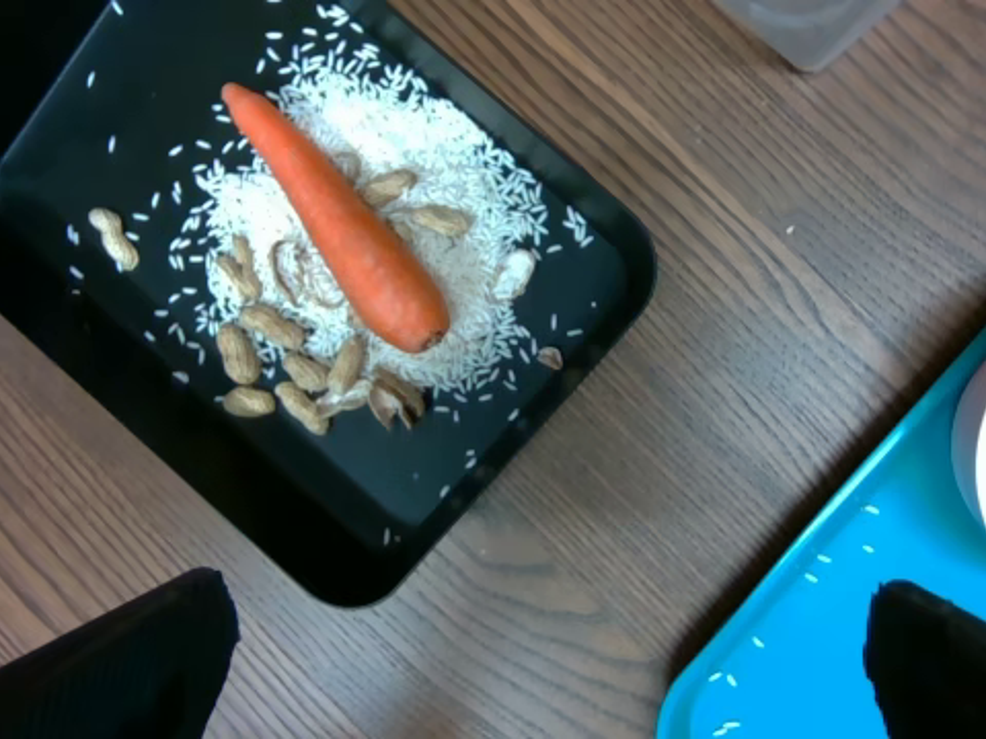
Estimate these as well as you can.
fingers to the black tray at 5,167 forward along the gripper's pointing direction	9.3 inches.
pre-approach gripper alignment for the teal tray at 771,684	Right 3.6 inches, down 6.6 inches.
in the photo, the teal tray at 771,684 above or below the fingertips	Below.
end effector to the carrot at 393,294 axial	6.2 inches.
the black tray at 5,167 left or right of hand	Left.
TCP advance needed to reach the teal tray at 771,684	4.7 inches.
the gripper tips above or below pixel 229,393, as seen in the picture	Below.
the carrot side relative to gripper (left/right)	Left.
